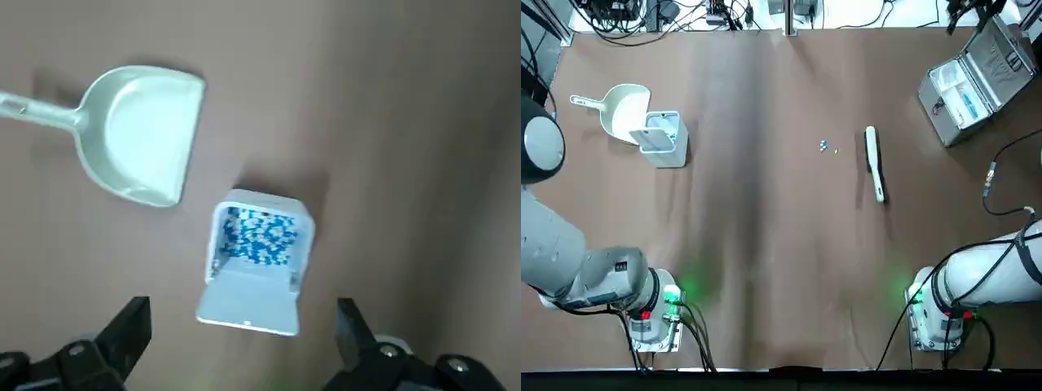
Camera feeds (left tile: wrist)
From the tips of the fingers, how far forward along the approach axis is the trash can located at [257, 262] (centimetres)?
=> 43.3 cm
